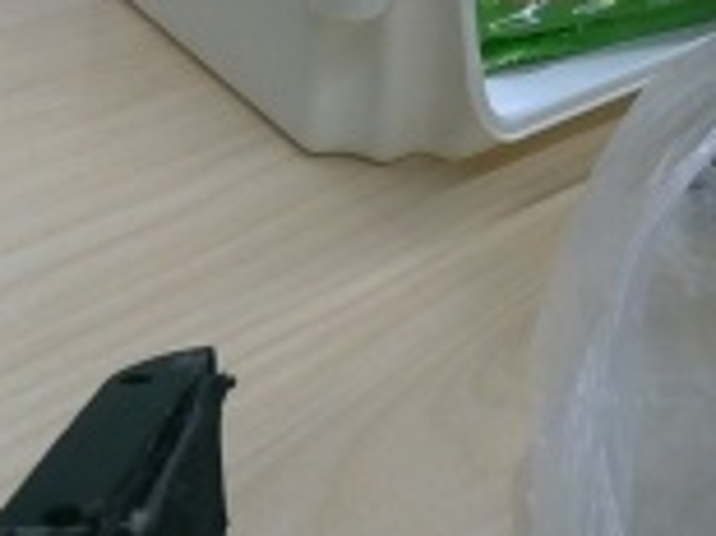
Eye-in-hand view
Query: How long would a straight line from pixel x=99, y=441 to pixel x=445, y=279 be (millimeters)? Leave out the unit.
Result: 186
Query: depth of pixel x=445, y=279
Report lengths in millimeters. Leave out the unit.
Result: 261
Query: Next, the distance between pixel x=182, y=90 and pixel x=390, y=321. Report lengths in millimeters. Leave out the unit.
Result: 121
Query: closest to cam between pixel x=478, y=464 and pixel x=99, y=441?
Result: pixel x=99, y=441
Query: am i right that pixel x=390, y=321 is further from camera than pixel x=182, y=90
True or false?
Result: false
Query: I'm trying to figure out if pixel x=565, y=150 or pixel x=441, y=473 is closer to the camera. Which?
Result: pixel x=441, y=473
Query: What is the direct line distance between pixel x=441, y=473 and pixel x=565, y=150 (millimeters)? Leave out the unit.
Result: 134
